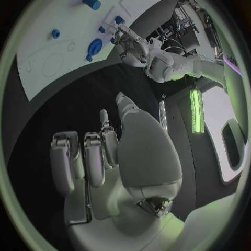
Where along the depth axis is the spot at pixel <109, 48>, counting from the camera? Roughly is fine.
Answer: 26 centimetres
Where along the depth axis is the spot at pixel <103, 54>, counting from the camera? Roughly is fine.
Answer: 27 centimetres
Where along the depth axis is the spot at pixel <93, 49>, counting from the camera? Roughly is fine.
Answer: 18 centimetres
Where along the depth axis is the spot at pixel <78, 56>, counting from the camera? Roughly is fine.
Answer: 16 centimetres
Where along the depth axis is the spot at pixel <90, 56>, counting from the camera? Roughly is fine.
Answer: 20 centimetres
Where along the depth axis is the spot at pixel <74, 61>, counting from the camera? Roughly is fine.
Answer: 16 centimetres
